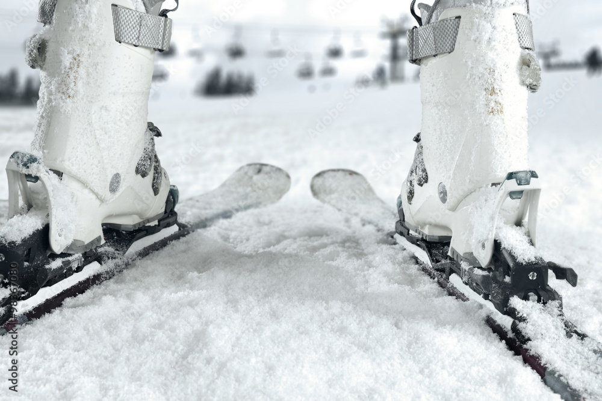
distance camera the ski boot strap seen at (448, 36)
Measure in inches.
The camera is separated from the ski boot strap seen at (448, 36) by 26.7 in.
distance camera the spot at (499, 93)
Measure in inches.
The camera is separated from the spot at (499, 93) by 25.8 in.
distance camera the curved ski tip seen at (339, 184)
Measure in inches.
The camera is separated from the curved ski tip seen at (339, 184) by 45.0 in.
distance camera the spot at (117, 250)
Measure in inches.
The camera is separated from the spot at (117, 250) by 29.7 in.
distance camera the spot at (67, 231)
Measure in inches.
The camera is separated from the spot at (67, 231) by 26.0 in.
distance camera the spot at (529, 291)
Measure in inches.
The camera is separated from the spot at (529, 291) by 24.0 in.
